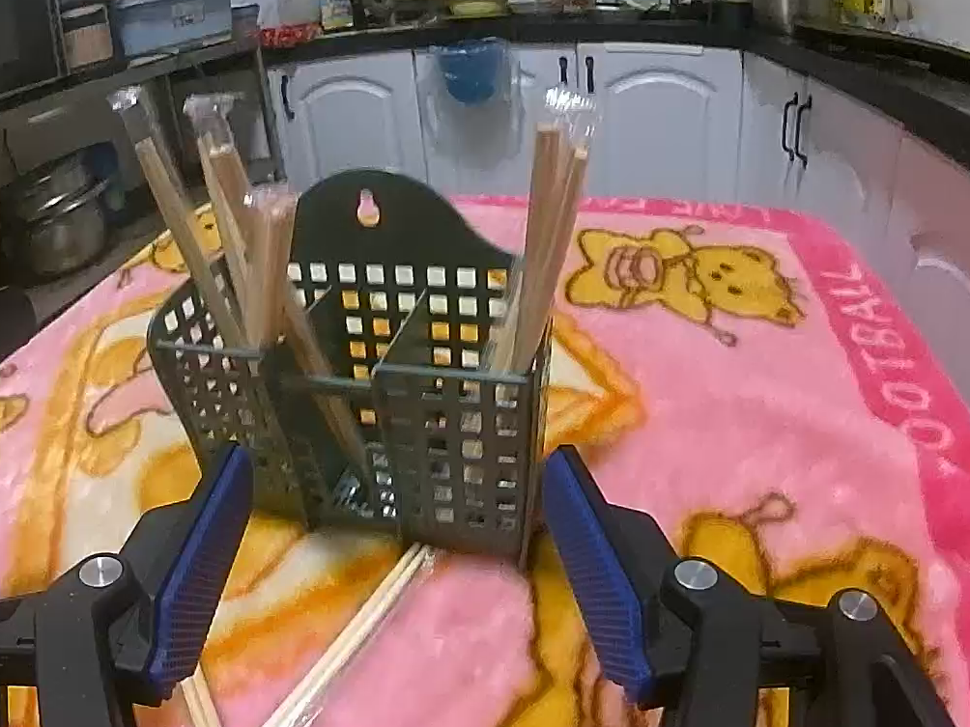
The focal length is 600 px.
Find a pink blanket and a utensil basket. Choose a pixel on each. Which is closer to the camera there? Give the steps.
Pink blanket: pixel (738, 382), depth ≈ 33.6 cm
Utensil basket: pixel (400, 287), depth ≈ 28.4 cm
Compare the depths: 28.4 < 33.6
Answer: utensil basket
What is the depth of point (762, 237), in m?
0.522
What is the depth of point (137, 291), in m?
0.577
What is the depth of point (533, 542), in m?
0.263
